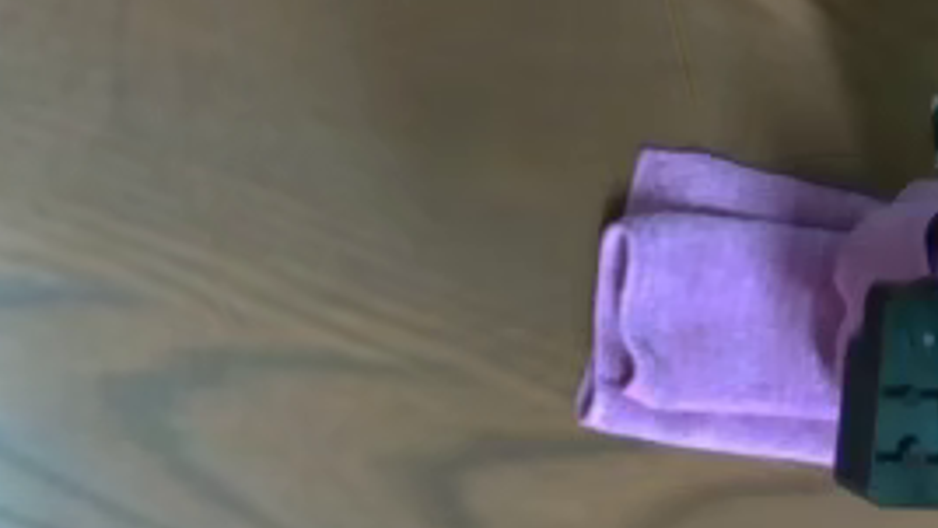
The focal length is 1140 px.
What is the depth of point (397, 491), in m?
0.430
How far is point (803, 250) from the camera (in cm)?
47.2
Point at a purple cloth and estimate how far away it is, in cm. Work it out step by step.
Pixel: (747, 253)
Opposite edges: (761, 457), (800, 183)
Apparent span = sqrt((800 - 761)^2 + (457 - 183)^2) = 277 px
Physical span: about 11.6 cm
Distance from the camera = focal length * physical span / apparent span = 1140 * 11.6 / 277 = 47.7 cm
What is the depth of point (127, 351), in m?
0.399
